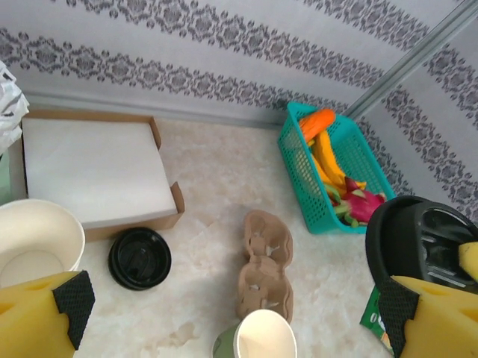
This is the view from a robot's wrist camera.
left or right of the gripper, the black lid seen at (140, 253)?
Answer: left
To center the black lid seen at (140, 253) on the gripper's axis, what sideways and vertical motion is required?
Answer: left by 5.6 in / down by 8.5 in
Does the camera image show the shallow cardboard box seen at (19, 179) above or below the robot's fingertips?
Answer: above
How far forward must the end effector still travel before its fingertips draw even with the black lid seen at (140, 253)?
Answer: 10.8 in
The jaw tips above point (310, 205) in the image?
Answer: no
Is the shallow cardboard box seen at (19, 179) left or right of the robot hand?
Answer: left
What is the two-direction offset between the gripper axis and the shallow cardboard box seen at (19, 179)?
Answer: left by 12.0 in / down by 4.1 in
